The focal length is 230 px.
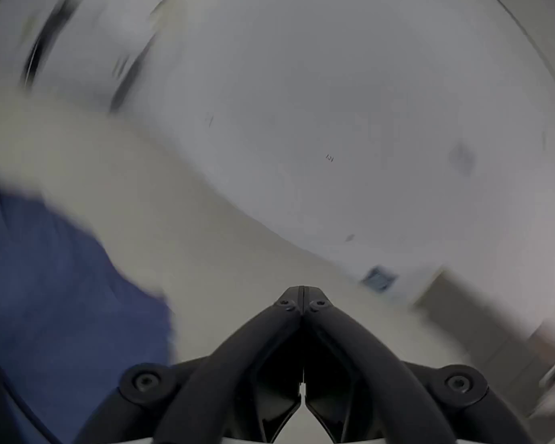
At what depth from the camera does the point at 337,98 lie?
100.5 cm

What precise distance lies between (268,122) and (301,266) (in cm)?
71.4

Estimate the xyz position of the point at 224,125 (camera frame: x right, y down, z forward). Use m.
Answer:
(-0.289, -0.491, 1.098)

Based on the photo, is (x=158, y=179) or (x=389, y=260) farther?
(x=389, y=260)

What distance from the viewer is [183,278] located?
45.6cm

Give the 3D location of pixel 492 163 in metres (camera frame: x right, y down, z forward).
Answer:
(1.362, -0.322, 0.963)

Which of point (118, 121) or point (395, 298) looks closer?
point (118, 121)

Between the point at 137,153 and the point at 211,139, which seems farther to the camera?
the point at 211,139

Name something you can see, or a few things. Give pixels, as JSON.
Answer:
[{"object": "shirt", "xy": [57, 301]}]

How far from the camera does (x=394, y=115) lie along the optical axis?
39.05 inches

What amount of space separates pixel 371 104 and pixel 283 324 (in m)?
1.210

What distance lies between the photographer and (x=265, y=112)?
1061mm

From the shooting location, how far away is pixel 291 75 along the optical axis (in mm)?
998

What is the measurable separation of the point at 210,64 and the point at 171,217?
0.940 meters

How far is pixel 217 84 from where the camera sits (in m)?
1.047

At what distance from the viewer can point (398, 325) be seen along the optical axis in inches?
30.76

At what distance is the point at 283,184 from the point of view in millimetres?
1139

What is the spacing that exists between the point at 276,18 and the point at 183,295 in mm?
1365
